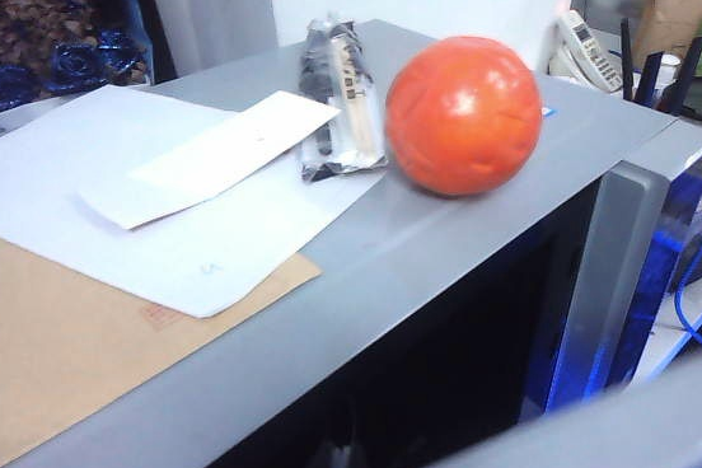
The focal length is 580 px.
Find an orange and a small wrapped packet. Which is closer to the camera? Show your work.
Orange: at (463, 115), depth: about 25.2 cm
Small wrapped packet: at (338, 101), depth: about 36.2 cm
Comparison: 25.2 < 36.2
Closer: orange
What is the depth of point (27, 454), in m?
0.18
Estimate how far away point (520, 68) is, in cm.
26.7
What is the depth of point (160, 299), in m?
0.23
